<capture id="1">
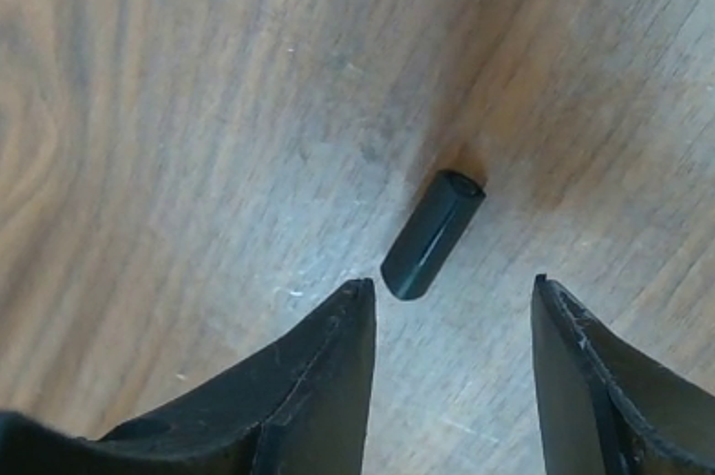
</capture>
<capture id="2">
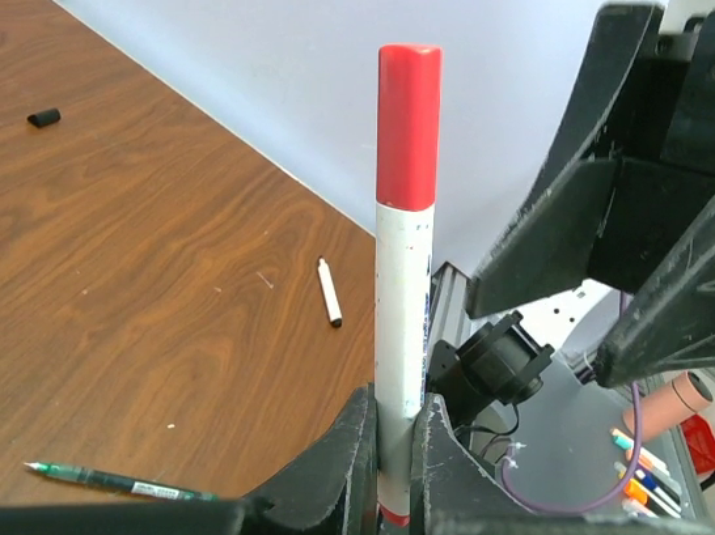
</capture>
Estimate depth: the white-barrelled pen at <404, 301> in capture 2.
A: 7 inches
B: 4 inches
B: 4 inches

